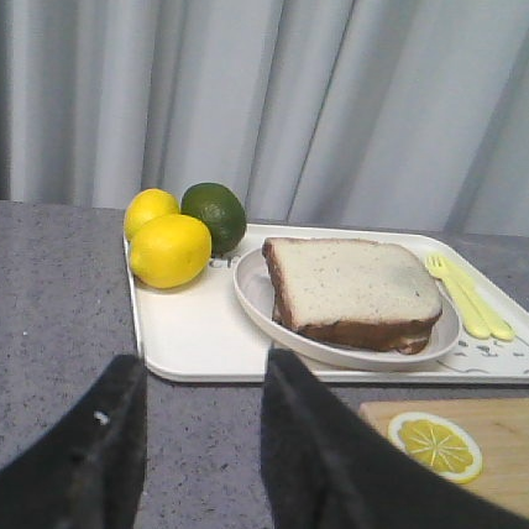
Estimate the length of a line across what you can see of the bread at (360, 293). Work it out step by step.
Real size ≈ 13.9 cm
Opposite edges: (274, 286), (441, 301)
Size in the image = sqrt((441 - 274)^2 + (301 - 286)^2) = 168 px
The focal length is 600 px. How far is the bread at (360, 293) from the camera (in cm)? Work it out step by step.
Depth = focal length * real size / size in the image = 600 * 13.9 / 168 = 49.6 cm
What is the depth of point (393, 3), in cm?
66.4
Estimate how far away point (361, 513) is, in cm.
6.6
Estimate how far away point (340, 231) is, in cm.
72.7
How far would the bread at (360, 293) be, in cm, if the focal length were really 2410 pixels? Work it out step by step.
Depth = focal length * real size / size in the image = 2410 * 13.9 / 168 = 199.4 cm
